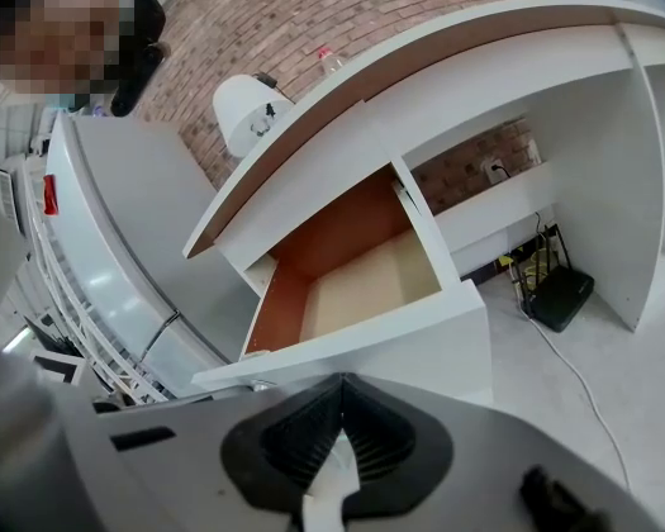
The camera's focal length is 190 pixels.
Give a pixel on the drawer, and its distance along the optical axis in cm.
(365, 280), 34.0 centimetres
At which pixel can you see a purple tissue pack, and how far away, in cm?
no purple tissue pack visible
